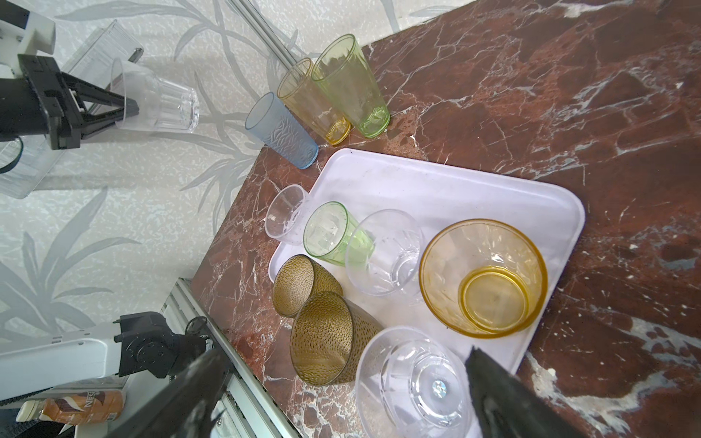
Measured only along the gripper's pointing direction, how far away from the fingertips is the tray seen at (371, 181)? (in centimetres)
33.6 centimetres
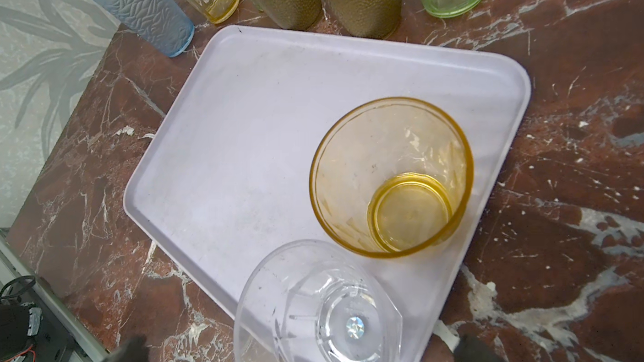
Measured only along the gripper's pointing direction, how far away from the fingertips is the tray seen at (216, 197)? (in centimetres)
23.0 centimetres
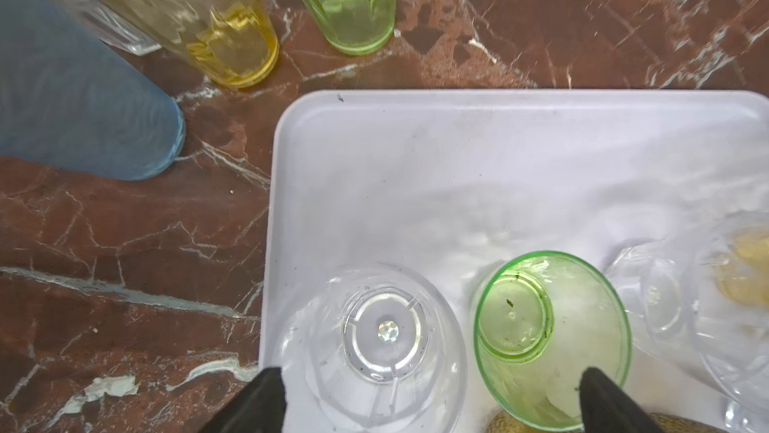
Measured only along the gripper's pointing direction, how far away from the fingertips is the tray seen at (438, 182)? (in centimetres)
16.3 centimetres
